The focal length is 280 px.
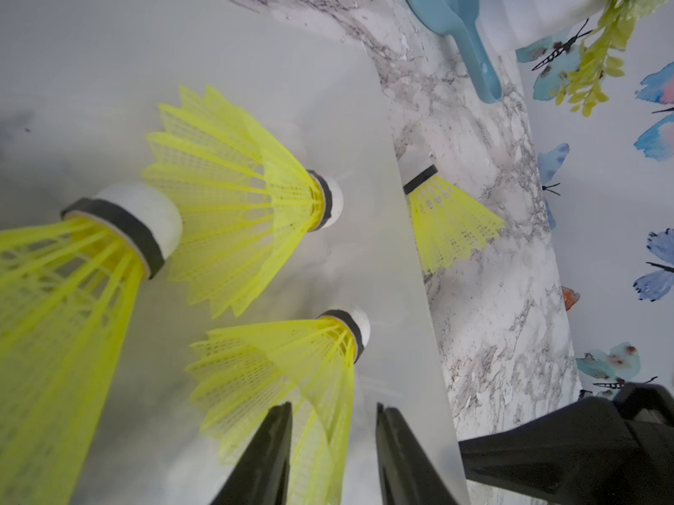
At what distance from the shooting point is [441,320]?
0.234 meters

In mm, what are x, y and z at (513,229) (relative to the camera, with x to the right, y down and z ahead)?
(227, -28, 371)

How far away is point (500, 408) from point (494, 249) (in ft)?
0.510

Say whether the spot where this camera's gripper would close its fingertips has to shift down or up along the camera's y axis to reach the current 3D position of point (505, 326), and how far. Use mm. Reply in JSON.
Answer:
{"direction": "down", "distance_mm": 26}

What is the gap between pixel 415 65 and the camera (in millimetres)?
256

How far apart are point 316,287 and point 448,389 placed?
0.502ft

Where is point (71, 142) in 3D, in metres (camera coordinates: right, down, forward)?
(-0.090, -0.035, 0.095)

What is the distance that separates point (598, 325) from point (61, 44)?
722mm

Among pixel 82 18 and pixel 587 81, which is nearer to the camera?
pixel 82 18

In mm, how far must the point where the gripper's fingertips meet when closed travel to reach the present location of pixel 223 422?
52

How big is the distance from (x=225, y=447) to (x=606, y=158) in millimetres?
631

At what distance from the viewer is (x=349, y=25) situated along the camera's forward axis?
0.202 meters

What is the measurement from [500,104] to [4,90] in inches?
18.39

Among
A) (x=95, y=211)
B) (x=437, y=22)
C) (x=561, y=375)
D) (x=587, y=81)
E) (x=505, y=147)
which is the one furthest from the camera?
(x=561, y=375)

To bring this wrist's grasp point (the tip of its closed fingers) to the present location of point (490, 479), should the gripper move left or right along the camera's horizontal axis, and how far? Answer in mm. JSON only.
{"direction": "right", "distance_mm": 72}

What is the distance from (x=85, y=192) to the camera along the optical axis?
0.095 m

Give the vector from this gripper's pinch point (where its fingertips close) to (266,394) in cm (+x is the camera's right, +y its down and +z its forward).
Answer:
(-2.9, 0.6, 2.8)

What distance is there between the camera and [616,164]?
45.8 cm

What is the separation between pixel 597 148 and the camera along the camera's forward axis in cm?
47.0

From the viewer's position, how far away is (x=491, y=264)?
0.314 meters

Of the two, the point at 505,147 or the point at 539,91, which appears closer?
the point at 505,147

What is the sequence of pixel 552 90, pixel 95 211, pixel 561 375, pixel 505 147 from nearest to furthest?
pixel 95 211 → pixel 505 147 → pixel 561 375 → pixel 552 90

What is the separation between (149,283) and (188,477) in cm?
7.1

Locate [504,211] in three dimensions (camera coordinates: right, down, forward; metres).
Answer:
(0.208, -0.048, 0.358)

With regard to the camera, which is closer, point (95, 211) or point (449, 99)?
point (95, 211)

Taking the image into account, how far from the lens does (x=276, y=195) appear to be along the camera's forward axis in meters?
0.095

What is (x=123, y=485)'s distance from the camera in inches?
3.66
